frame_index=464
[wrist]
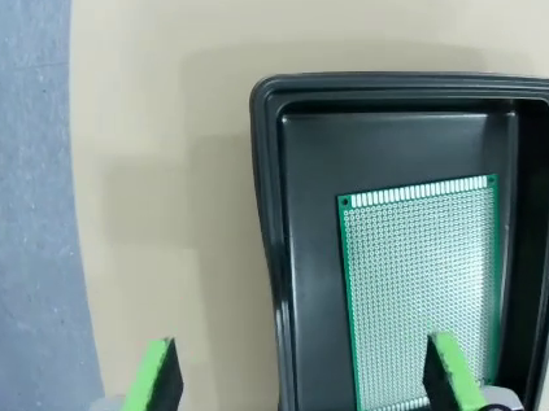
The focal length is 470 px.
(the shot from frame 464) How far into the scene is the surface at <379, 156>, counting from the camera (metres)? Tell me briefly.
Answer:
The depth is 0.197 meters.
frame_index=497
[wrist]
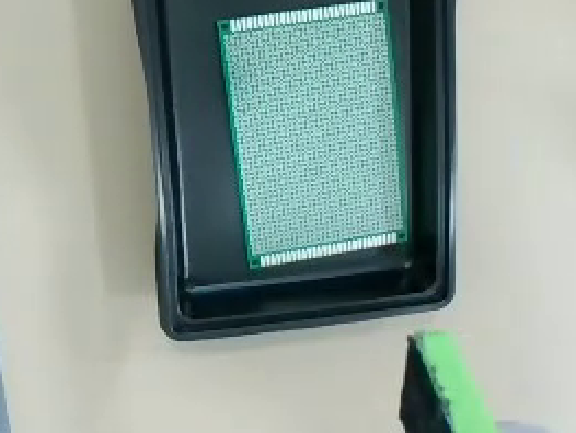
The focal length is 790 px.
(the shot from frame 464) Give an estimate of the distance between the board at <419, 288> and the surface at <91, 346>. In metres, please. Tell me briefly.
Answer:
Somewhere around 1.083 meters.
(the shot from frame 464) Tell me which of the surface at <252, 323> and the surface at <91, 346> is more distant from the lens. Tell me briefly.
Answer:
Farther: the surface at <91, 346>
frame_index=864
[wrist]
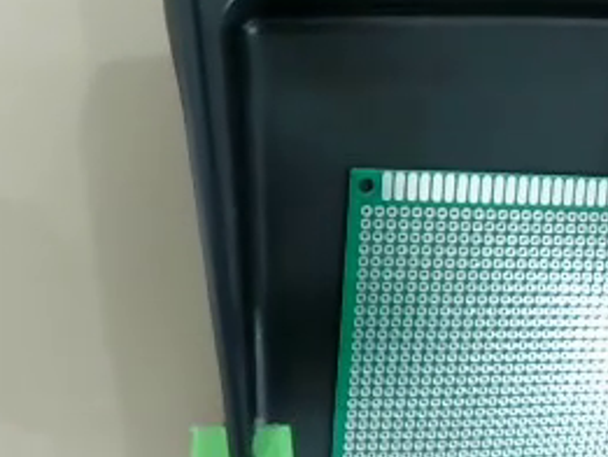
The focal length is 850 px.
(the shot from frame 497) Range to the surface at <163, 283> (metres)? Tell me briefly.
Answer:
0.338 meters or so.
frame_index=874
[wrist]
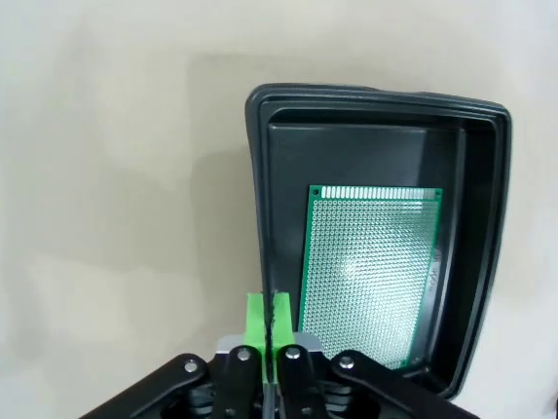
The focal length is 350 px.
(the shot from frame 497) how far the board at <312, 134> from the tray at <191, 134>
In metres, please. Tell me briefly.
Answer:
Somewhere around 0.056 meters.
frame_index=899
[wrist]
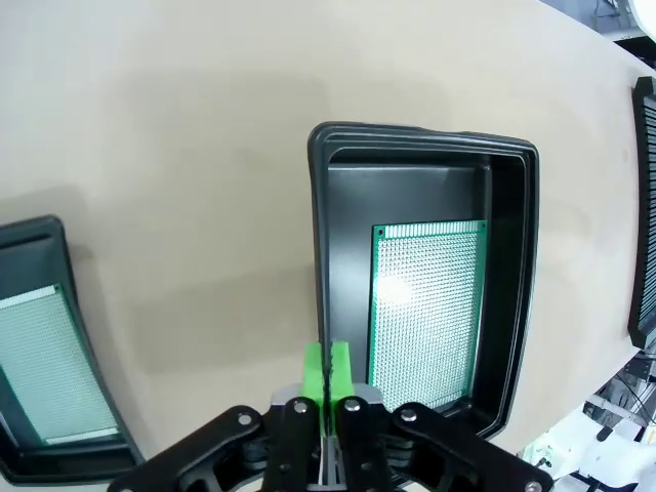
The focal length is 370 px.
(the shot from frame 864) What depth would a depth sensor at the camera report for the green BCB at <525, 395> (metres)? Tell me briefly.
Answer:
The camera is 0.176 meters from the green BCB at <525, 395>.
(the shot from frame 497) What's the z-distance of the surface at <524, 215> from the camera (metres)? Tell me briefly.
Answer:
I'd estimate 0.405 meters.
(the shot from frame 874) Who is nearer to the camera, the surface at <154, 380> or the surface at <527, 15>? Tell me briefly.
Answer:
The surface at <154, 380> is closer to the camera.
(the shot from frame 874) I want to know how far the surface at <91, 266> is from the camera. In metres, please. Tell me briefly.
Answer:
Roughly 0.170 meters.
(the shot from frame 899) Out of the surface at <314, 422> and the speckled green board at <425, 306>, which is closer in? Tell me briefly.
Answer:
Closer: the surface at <314, 422>
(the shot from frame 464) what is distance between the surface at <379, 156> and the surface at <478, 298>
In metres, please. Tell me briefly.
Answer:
Close to 0.091 meters.
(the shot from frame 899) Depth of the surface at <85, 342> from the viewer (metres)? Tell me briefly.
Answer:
Roughly 0.182 meters from the viewpoint.
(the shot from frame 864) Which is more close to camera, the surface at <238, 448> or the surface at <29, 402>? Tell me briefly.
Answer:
It looks like the surface at <238, 448> is nearer.
